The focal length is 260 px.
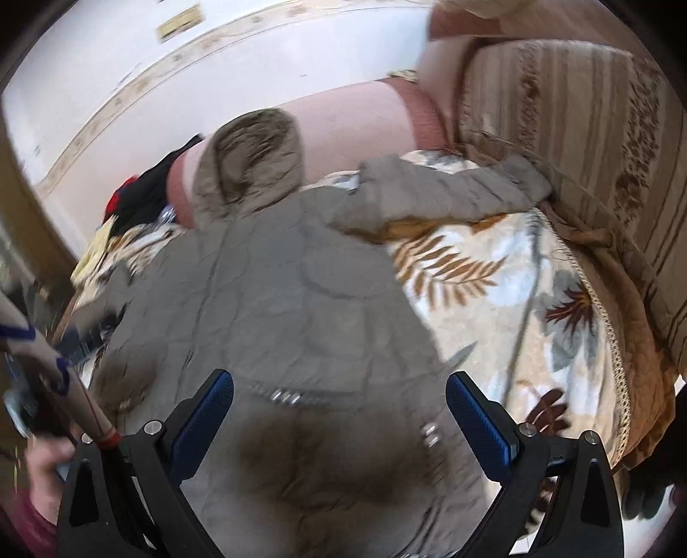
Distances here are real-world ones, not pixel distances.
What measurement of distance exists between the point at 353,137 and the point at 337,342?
53.2 cm

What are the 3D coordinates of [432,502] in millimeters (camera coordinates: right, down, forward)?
(65, 146, 136)

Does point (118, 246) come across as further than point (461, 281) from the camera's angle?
Yes

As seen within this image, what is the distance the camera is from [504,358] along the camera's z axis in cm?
21.7

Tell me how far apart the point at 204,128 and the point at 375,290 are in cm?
89.1

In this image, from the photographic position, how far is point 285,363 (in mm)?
252

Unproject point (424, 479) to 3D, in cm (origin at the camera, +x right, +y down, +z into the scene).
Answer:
(6.1, 13.3, 15.1)

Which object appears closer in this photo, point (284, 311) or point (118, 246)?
point (284, 311)

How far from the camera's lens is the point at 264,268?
36.7 cm

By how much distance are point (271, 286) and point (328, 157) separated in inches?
16.57

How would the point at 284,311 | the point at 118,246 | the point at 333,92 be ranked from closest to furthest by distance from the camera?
the point at 284,311
the point at 333,92
the point at 118,246

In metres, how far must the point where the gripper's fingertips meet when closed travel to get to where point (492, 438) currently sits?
0.081

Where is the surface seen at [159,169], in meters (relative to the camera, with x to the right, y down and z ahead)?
(-0.612, -0.433, 0.666)

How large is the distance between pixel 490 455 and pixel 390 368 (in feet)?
0.512

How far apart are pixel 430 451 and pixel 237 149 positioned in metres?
0.643

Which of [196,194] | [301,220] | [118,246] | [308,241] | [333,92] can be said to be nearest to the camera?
[308,241]

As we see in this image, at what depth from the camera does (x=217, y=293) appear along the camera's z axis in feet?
1.179

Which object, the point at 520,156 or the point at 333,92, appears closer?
the point at 520,156

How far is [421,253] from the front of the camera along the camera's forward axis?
34.8 centimetres

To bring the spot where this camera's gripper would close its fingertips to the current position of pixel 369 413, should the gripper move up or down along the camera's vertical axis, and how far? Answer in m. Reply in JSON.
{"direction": "down", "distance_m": 0.058}

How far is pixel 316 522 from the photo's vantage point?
0.145m

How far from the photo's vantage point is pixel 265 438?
0.661ft

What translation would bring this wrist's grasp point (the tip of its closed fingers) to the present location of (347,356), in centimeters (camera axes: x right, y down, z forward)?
(0.5, 1.8, 10.9)

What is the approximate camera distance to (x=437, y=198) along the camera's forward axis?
344 millimetres

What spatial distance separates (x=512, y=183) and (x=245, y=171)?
569mm

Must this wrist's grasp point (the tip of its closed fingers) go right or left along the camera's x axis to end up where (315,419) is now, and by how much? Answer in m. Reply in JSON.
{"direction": "left", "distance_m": 0.022}

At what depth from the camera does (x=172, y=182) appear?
2.019ft
